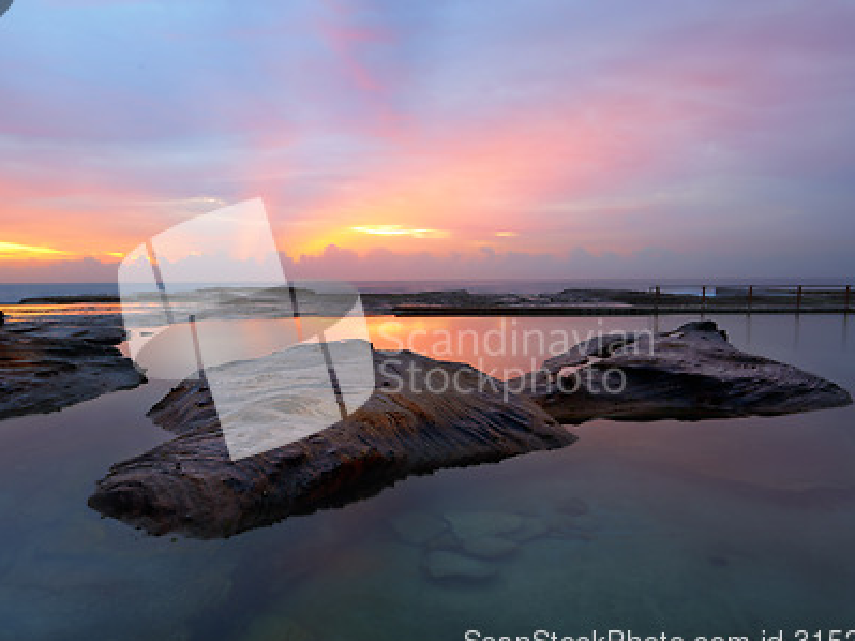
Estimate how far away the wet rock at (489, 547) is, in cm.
299.6
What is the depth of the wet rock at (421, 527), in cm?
320.7
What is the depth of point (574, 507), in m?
3.480
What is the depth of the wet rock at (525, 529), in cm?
318.6
